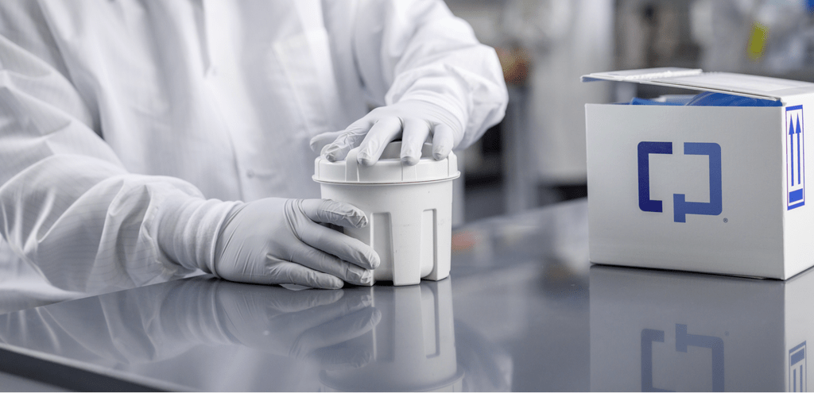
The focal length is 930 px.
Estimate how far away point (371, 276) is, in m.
0.886
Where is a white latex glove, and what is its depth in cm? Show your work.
Location: (270, 241)
Edge pixels: (158, 232), (377, 255)
Size in the image = √((377 - 158)² + (255 - 232)²) = 220 px
True size ≈ 21.5 cm
Distance from the camera = focal length · true size / size in the image = 930 · 21.5 / 220 = 90.9 cm
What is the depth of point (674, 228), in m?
0.906
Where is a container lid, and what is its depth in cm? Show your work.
Location: (387, 167)
Edge pixels: (314, 171), (455, 166)
Size in the image = √((455 - 314)² + (171 - 166)²) = 141 px
True size ≈ 13.1 cm
Distance from the camera = focal length · true size / size in the image = 930 · 13.1 / 141 = 86.4 cm
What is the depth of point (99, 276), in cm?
105.1
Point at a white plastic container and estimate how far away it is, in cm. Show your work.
Location: (398, 209)
Edge pixels: (350, 152), (448, 273)
Size in the image = √((448 - 350)² + (273 - 152)²) = 156 px
True size ≈ 14.6 cm
Distance from the camera = focal length · true size / size in the image = 930 · 14.6 / 156 = 87.0 cm
